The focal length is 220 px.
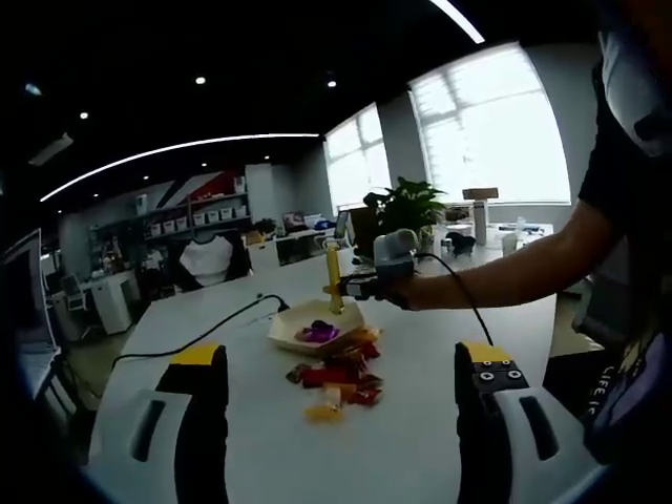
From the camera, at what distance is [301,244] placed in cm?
392.4

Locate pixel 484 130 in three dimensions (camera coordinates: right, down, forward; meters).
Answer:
(1.517, -1.263, 1.715)

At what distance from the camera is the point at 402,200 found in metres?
0.93

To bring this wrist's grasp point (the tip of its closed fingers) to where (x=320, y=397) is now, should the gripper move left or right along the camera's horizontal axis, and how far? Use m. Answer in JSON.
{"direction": "left", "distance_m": 0.027}

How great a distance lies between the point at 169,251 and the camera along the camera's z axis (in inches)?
35.93

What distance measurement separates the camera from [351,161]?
3.66m

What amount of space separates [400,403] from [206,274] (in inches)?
43.57

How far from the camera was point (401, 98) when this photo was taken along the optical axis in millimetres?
2379

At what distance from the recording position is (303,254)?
3970mm

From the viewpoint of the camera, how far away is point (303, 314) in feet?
1.72

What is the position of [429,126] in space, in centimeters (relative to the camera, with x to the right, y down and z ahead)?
(109.1, -152.2, 225.2)

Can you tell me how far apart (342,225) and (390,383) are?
2568mm

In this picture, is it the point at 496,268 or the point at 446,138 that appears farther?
the point at 446,138

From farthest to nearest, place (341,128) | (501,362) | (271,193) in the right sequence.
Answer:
(271,193)
(341,128)
(501,362)

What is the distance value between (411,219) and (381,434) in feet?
2.79

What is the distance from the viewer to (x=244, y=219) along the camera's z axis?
4.63 metres

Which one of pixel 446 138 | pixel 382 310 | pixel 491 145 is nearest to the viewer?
pixel 382 310

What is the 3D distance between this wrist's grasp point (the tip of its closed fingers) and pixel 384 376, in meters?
0.23

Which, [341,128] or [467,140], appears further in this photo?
[341,128]

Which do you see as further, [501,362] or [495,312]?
[495,312]

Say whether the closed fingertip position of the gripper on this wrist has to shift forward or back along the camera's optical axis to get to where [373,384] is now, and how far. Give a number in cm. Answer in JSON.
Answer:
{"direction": "forward", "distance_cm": 13.8}

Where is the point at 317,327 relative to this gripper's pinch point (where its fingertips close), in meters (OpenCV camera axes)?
(-0.049, 0.116, 0.330)

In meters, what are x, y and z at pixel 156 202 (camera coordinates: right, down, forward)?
(-4.316, -1.117, 3.712)

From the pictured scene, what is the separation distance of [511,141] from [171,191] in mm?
6198

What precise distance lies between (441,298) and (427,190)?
74.9cm

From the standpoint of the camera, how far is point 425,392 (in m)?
0.23

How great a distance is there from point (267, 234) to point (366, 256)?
2407mm
